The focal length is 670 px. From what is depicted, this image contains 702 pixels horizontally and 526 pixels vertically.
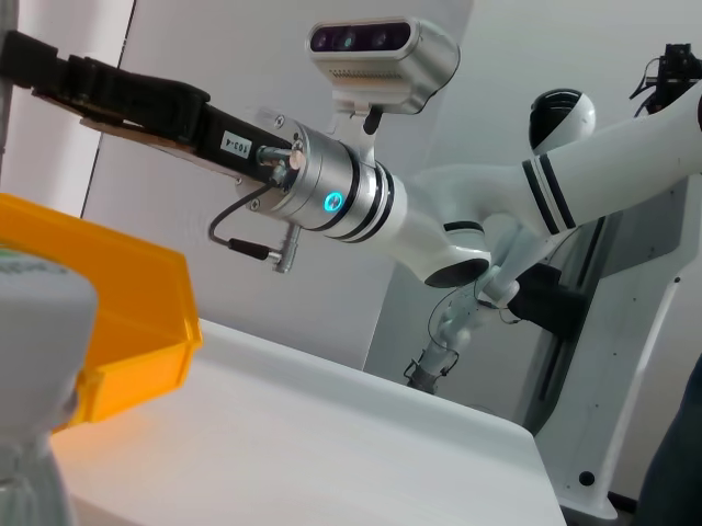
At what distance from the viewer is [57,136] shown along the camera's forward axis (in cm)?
75.8

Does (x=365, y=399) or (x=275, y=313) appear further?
(x=275, y=313)

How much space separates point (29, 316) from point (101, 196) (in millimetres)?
812

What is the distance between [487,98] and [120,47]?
158.0cm

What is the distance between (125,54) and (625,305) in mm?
1529

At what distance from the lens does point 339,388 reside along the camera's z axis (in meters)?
0.698

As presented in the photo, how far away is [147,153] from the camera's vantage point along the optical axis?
0.836 m

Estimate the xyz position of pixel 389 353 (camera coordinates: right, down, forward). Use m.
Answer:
(0.161, 0.304, 2.316)

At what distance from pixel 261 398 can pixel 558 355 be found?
155.5 centimetres

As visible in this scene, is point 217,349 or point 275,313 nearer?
point 217,349

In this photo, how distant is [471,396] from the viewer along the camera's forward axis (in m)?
2.221

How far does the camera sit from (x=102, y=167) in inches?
33.20

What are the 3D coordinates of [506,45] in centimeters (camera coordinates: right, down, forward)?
(52.3, -71.2, 216.9)

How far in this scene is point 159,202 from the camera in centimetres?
84.2

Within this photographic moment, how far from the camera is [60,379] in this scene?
94 mm

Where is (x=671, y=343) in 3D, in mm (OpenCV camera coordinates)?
(1259, 298, 2590)

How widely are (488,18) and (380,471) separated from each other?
196.4 cm

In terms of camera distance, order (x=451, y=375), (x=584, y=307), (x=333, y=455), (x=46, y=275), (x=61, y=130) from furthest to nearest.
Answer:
(x=451, y=375)
(x=584, y=307)
(x=61, y=130)
(x=333, y=455)
(x=46, y=275)

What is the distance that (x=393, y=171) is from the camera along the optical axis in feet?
2.683

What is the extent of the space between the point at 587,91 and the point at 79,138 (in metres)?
1.793

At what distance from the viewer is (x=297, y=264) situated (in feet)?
2.753

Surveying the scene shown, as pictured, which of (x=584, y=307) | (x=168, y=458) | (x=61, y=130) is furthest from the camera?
(x=584, y=307)

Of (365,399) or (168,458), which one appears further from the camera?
(365,399)
